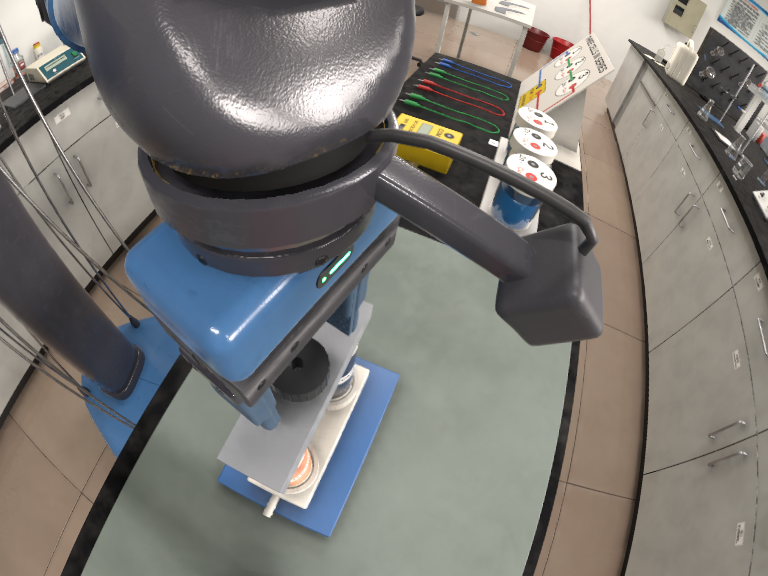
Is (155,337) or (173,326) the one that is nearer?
(173,326)

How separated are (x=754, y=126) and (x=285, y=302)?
362.3 cm

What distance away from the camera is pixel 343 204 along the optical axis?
0.08 m

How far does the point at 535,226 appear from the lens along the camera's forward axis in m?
0.62

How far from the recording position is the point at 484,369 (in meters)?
0.45

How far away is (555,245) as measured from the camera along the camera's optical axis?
86 millimetres

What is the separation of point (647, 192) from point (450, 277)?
6.987 feet

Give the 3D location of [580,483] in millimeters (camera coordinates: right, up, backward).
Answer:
(753, -750, -1161)

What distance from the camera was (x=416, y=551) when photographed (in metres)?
0.32

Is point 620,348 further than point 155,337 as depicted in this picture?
Yes

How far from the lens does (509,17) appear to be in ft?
6.19

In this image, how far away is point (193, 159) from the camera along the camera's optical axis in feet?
0.19

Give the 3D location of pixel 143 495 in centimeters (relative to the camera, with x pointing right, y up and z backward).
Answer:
(-26.5, -22.9, -30.8)

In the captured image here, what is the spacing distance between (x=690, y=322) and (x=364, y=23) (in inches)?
66.74

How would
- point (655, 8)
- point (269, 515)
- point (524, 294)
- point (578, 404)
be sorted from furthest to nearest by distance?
point (655, 8) > point (578, 404) > point (269, 515) > point (524, 294)

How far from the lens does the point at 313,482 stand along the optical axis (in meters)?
0.32

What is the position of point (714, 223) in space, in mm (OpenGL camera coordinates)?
(1430, 279, -1155)

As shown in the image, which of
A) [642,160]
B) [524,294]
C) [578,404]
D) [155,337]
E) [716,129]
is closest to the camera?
[524,294]

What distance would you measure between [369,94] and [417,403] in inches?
15.43

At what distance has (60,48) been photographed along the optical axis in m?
0.85

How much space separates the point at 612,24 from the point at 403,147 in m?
5.12

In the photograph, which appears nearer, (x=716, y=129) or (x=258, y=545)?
(x=258, y=545)

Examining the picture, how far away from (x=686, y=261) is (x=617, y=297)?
17.85 inches
